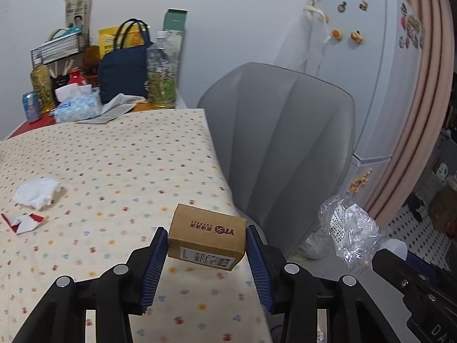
Query: Pretend the robot grabs the crumpled white tissue and brings it to the small brown cardboard box seen at (207, 241). Does the gripper carry it left or right in the frame?
Result: right
Query: compared to the tall bottle, is the small brown cardboard box seen at (207, 241) farther from or closer to the camera?
Result: closer
Query: Is the small brown cardboard box seen at (207, 241) less than 100 mm wide? (Y/N)
Result: Y.
Query: Is the crumpled white tissue on the right-hand or left-hand side of the tall bottle in this picture?
Result: left
Query: To get to the navy bag seen at (125, 68) in this view, which way must the small brown cardboard box seen at (207, 241) slide, left or right?
Result: left
